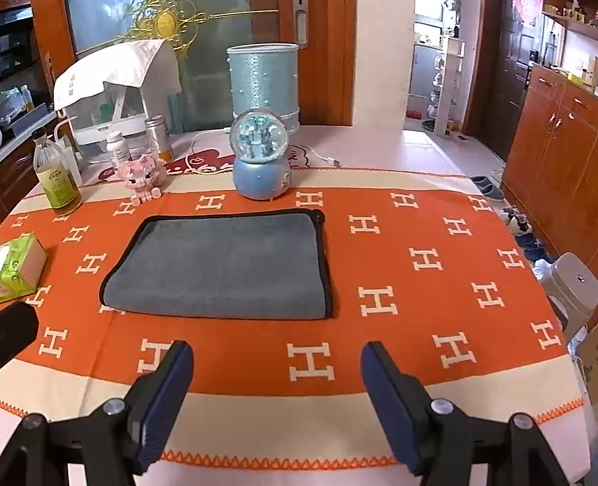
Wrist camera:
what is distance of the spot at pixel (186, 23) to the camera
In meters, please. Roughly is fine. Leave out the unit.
0.61
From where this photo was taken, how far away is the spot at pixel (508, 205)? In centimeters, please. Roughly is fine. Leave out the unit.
179
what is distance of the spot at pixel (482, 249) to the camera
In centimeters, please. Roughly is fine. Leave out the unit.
44
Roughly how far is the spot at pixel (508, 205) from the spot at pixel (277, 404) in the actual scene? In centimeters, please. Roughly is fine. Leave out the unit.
220
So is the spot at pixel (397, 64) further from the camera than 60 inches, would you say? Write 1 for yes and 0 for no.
0
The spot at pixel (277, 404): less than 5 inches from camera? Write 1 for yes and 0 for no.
0
